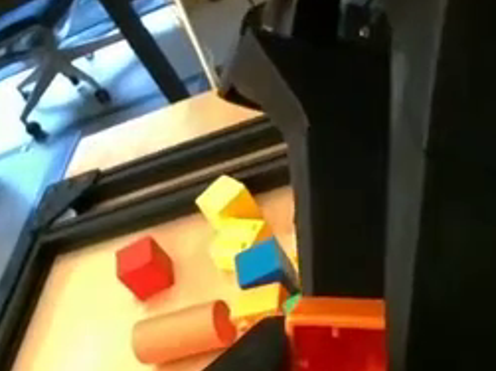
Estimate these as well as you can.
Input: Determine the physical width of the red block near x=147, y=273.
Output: Just about 0.036 m.
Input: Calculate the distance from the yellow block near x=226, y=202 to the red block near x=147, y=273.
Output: About 0.076 m, straight-line.
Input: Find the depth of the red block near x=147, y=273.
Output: Depth: 0.457 m.
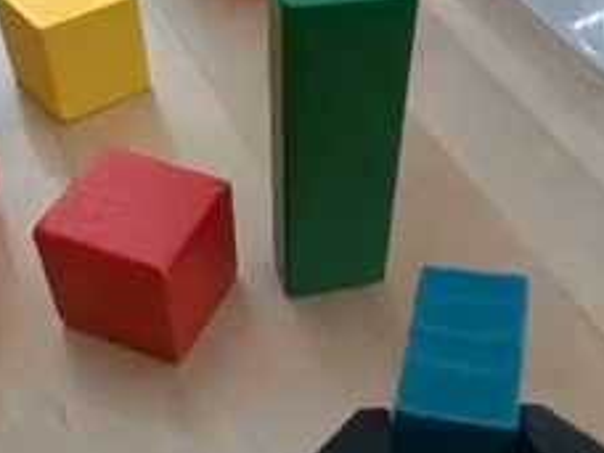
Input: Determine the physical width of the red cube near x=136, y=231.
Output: Just about 0.043 m.
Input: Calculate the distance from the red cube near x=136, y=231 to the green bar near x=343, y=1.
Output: About 0.061 m, straight-line.
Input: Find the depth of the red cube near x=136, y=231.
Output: Depth: 0.171 m.
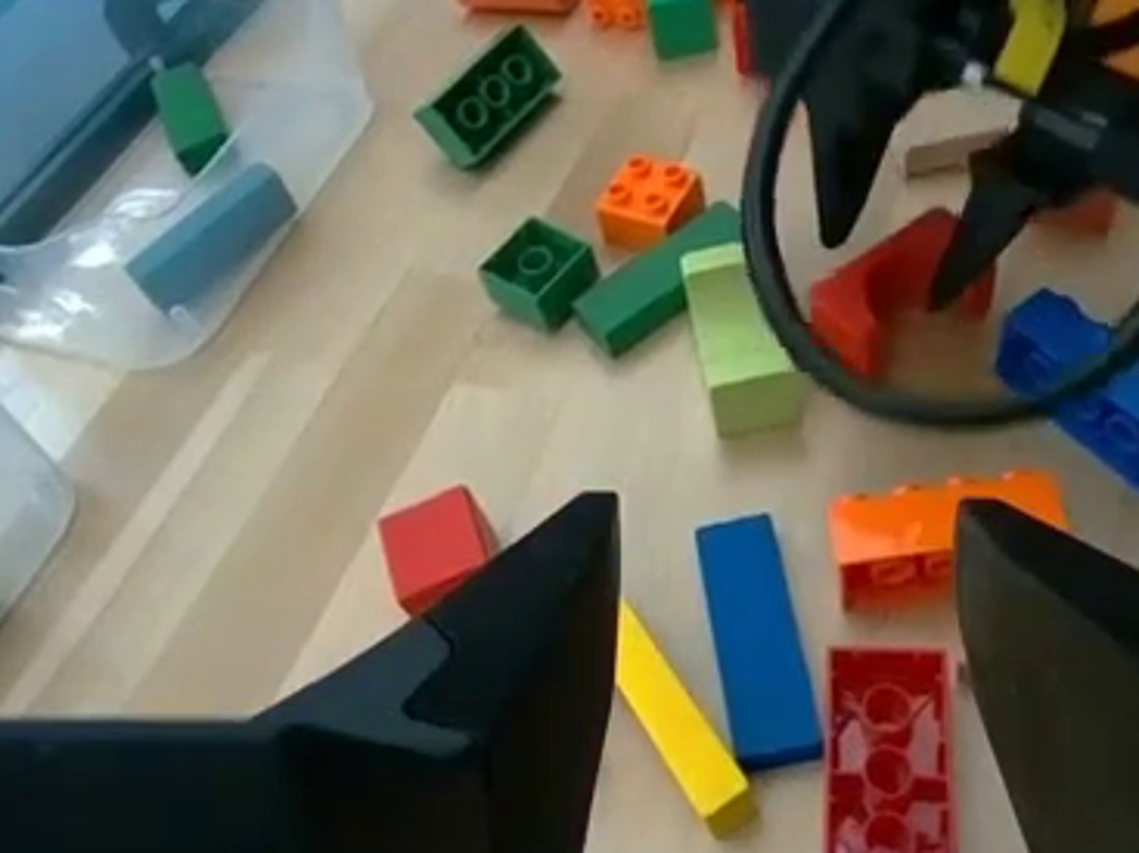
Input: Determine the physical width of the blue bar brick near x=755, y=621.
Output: Just about 0.023 m.
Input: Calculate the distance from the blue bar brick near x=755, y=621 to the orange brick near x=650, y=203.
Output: About 0.175 m, straight-line.
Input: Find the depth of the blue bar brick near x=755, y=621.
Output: Depth: 0.292 m.
